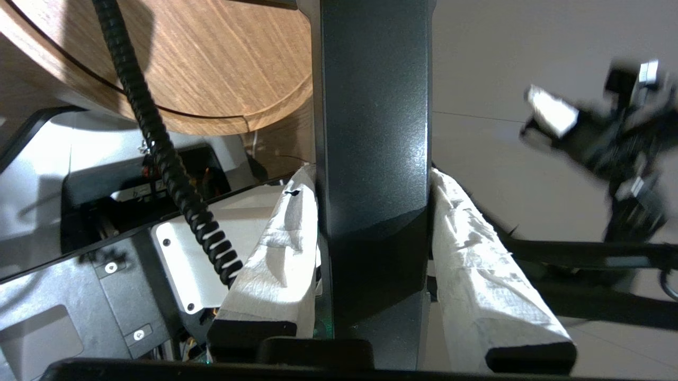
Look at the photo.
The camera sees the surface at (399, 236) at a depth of 124 mm.
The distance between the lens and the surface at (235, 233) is 384 mm.
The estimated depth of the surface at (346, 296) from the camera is 127 mm.
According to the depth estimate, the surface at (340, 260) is 123 mm from the camera.
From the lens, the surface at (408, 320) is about 133 mm away.
